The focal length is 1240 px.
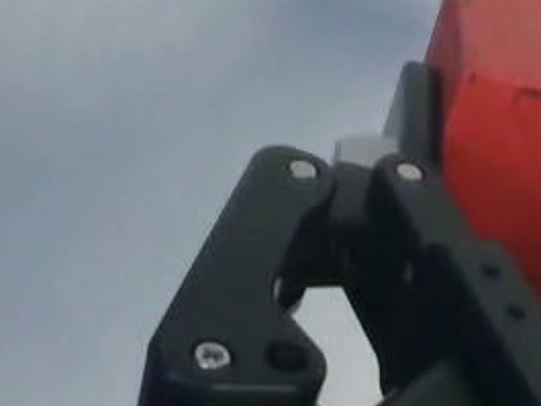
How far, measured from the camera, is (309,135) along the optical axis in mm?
356

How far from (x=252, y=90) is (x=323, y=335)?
88mm

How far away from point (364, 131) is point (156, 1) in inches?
2.60

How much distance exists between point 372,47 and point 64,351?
145 mm

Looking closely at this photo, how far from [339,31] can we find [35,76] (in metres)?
0.09

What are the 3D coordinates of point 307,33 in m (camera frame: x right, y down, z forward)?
(0.010, -0.045, 0.340)

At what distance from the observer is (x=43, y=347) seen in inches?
15.95

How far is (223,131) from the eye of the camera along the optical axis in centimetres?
35.8

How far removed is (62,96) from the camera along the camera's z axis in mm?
357

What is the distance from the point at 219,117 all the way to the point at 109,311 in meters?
0.08

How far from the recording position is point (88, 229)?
38.0 centimetres

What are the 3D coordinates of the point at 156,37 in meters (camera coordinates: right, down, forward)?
(-0.030, -0.044, 0.345)

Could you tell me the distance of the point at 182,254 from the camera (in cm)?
38.1

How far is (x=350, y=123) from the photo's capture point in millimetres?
352

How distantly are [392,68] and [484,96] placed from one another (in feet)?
0.48

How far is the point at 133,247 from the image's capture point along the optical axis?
15.03 inches

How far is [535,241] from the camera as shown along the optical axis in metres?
0.21

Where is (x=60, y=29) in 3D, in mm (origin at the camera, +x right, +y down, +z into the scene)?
(-55, -46, 347)
